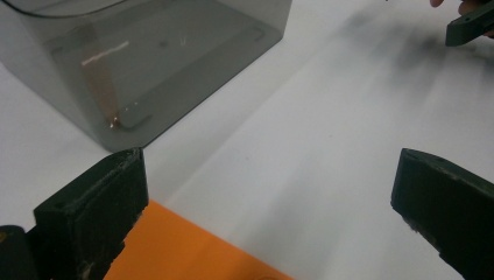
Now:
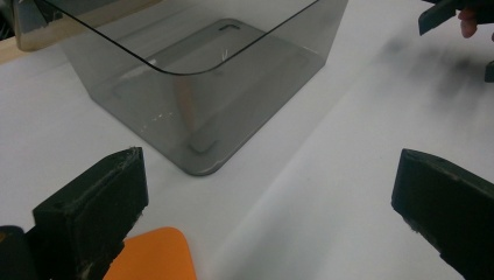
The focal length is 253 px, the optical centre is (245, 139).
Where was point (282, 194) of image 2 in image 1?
[214, 174]
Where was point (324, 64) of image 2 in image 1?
[281, 38]
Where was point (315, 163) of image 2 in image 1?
[256, 141]
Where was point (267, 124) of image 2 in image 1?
[209, 99]
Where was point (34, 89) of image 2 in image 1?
out of view
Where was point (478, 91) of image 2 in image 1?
[439, 69]
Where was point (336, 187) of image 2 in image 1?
[276, 166]
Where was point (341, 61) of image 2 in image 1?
[301, 35]
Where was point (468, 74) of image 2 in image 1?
[432, 52]
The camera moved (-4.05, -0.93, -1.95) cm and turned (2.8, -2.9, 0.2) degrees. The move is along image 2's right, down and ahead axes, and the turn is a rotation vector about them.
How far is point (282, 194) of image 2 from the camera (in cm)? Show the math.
Same point in image 1: (214, 174)
Lens distortion: small
With the camera's turn undone = (214, 174) rotated by (-2.8, 2.9, -0.2) degrees = (227, 187)
Disparity in x = 227 - 282 = -55 px
Pixels from centre = 227 - 245 = -18 px
Depth = (focal length × move right - pixels from centre × move ahead) / disparity = (253 × (-4.05) - (-18) × (-1.95)) / (-55) = (-1024.65 - 35.1) / (-55) = -1059.75 / (-55) = 19.3 cm
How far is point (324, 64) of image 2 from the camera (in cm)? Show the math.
Same point in image 1: (281, 38)
Lens distortion: small
With the camera's turn undone = (281, 38) rotated by (-2.8, 2.9, -0.2) degrees = (293, 51)
Disparity in x = 293 - 324 = -31 px
Pixels from centre = 293 - 245 = 48 px
Depth = (focal length × move right - pixels from centre × move ahead) / disparity = (253 × (-4.05) - 48 × (-1.95)) / (-31) = (-1024.65 - (-93.6)) / (-31) = -931.05 / (-31) = 30.0 cm
